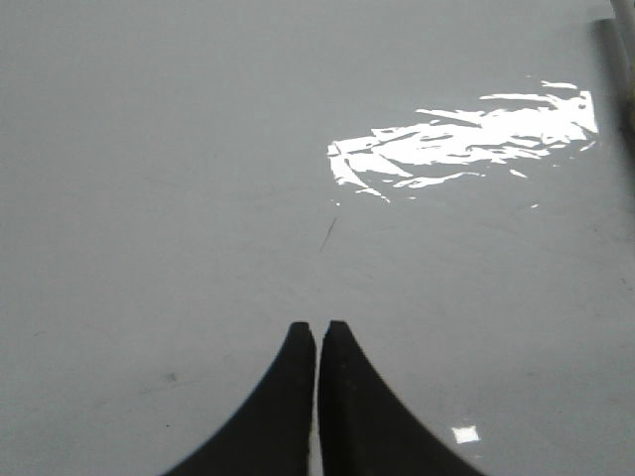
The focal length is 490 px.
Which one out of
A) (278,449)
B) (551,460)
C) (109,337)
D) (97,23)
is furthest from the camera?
(97,23)

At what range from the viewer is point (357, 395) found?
8.2cm

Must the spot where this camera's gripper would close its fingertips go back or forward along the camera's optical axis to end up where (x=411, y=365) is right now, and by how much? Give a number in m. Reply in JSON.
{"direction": "forward", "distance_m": 0.074}

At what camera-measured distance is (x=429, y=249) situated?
0.675 ft

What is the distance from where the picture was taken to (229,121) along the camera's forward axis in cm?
23.2

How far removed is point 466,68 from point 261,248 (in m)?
0.130

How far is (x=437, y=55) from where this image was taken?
23.9 cm

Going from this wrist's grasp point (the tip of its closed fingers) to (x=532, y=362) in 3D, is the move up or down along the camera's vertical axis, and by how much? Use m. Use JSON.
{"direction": "down", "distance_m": 0.022}

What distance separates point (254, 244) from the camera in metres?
0.210

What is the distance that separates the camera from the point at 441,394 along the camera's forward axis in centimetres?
18.6

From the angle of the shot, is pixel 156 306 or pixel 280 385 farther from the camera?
pixel 156 306

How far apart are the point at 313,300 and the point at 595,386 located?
11.0 cm

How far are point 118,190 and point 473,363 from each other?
0.168 m

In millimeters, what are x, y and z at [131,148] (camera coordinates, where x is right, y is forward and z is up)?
(-87, 229, 33)

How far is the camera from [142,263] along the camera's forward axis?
0.210 meters

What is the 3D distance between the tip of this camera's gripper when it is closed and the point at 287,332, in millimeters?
82

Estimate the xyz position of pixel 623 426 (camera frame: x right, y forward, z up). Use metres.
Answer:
(0.110, 0.178, -0.075)

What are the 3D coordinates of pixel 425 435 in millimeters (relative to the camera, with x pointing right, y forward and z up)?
(16, 72, -32)

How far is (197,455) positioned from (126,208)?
0.568ft

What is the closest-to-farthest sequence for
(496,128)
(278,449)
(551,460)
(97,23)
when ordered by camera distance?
(278,449)
(551,460)
(496,128)
(97,23)

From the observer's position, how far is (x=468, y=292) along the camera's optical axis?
19.9 centimetres

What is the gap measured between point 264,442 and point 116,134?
7.86 inches

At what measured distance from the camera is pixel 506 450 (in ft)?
0.583

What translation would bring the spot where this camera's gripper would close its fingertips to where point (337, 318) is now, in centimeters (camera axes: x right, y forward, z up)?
(0.8, 8.1, -0.8)

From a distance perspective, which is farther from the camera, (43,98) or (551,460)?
(43,98)

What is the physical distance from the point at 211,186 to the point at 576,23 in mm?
193

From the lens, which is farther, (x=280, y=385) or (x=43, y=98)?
(x=43, y=98)
